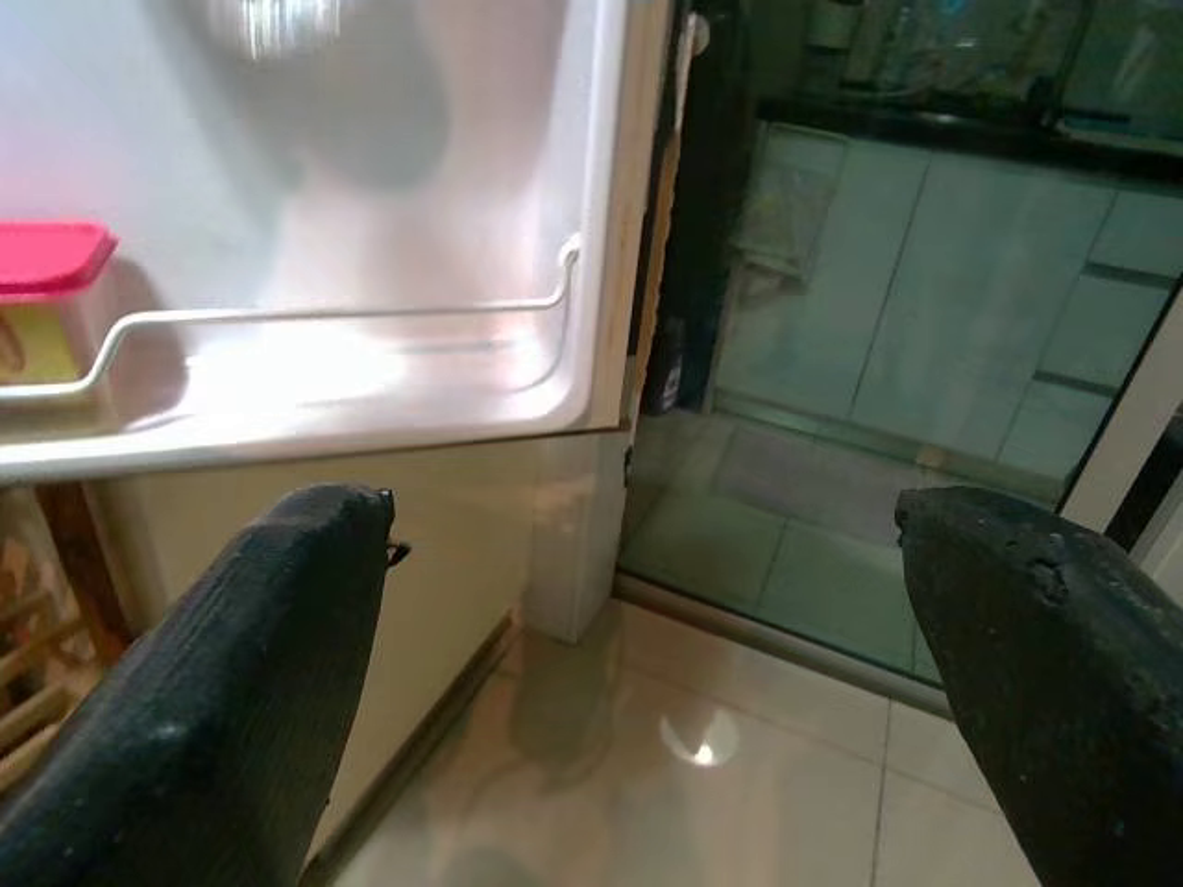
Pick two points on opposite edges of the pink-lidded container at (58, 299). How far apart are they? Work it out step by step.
Actual size ≈ 6.1 cm
Edges: (58, 222), (58, 381)
Size in pixels = 381 − 222 = 159 px
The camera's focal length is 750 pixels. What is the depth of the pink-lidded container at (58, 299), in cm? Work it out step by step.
Distance = focal length × actual size ÷ size in pixels = 750 × 6.1 ÷ 159 = 28.8 cm
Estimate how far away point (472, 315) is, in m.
0.338
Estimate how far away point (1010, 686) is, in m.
0.075
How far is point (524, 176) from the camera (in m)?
0.314
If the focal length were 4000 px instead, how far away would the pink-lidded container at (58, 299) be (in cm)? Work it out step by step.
Distance = focal length × actual size ÷ size in pixels = 4000 × 6.1 ÷ 159 = 153.5 cm
